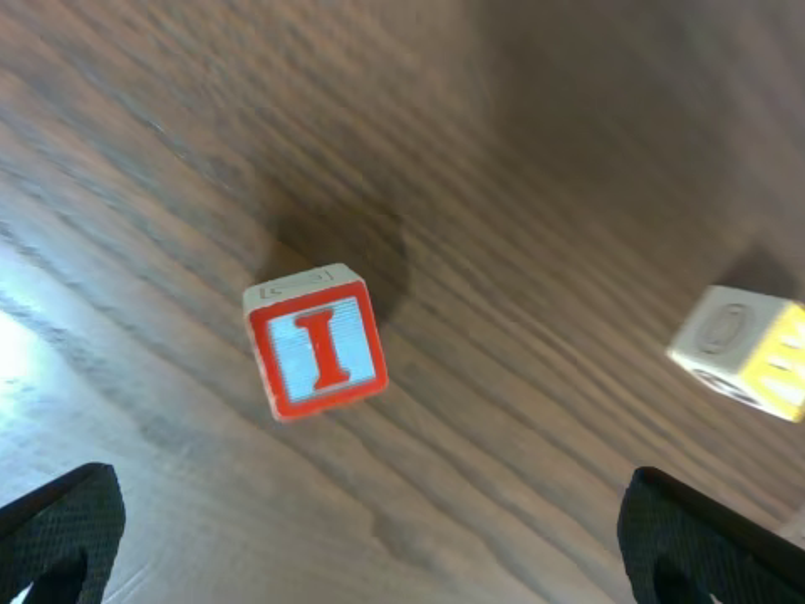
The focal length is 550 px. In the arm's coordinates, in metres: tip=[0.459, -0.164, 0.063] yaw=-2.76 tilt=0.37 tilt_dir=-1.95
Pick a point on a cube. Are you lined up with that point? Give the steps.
Cube: pixel (312, 324)
Going straight down, the gripper lands at: (318, 406)
Offset right in the image ~ -0.001 m
Offset up in the image ~ 0.021 m
Image right, in the arm's axes = (cos(yaw), sin(yaw)) = (cos(-2.76), sin(-2.76)) = (-0.928, -0.372)
Image up, in the arm's axes = (-sin(yaw), cos(yaw)) = (0.372, -0.928)
Move = offset right * image right + offset up * image up = -0.001 * (-0.928, -0.372) + 0.021 * (0.372, -0.928) = (0.009, -0.019) m
Goal = tip + move = (0.459, -0.164) + (0.009, -0.019) = (0.468, -0.183) m
Length of the move = sqrt(0.009**2 + (-0.019)**2) = 0.021 m
Lined up (within 0.02 m)? 0.021 >= 0.02, so no
